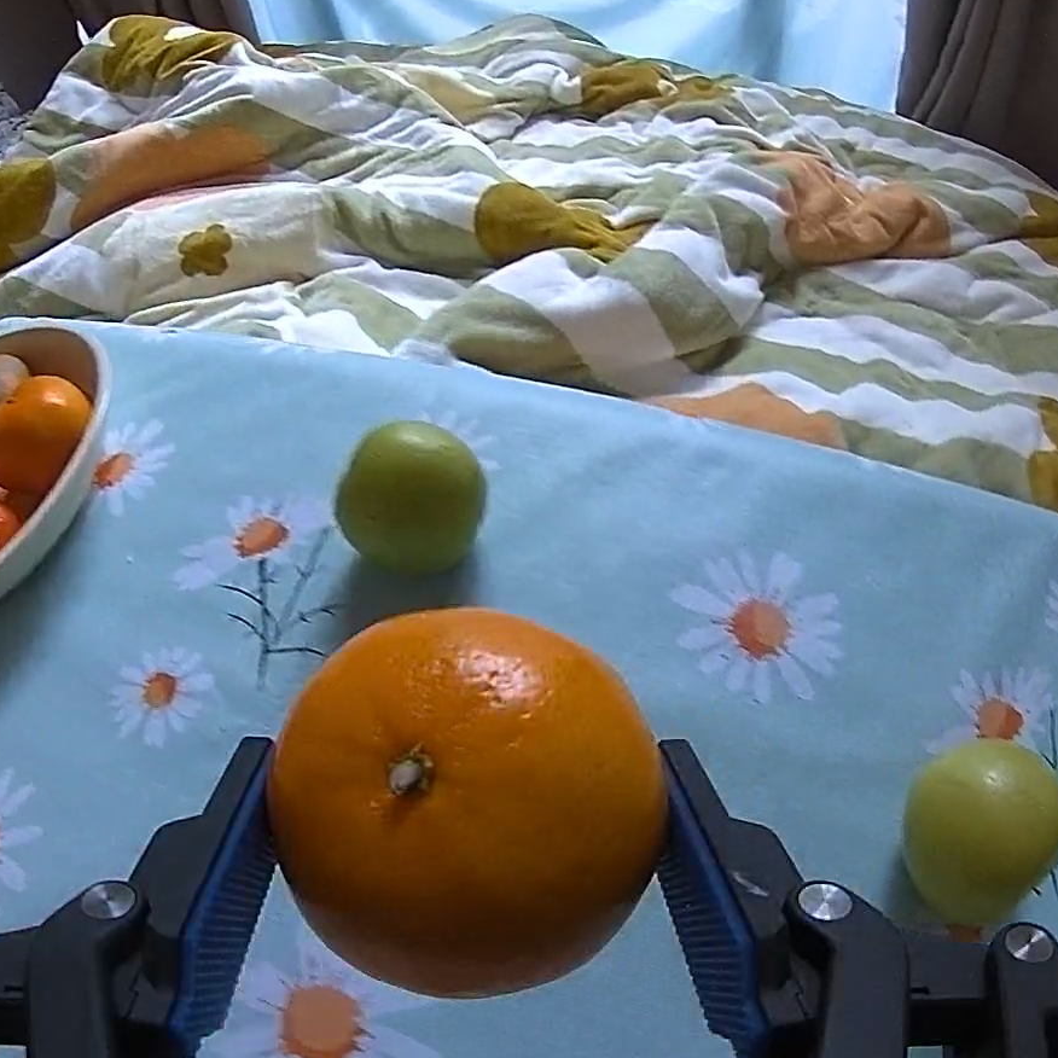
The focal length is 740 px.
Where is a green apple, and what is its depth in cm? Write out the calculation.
Location: (411, 496)
Endpoints: (379, 568), (445, 430)
Size in the image = sqrt((445 - 379)^2 + (568 - 430)^2) = 153 px
Actual size ≈ 5.2 cm
Depth = focal length * actual size / size in the image = 740 * 5.2 / 153 = 25.2 cm
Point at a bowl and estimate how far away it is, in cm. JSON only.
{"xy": [60, 518], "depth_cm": 28.3}
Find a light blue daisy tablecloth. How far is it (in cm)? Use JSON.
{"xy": [580, 591], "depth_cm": 26.1}
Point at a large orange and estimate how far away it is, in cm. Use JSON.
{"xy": [468, 802], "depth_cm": 8.6}
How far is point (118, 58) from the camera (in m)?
0.87
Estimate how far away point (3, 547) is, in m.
0.27
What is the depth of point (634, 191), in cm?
73.7
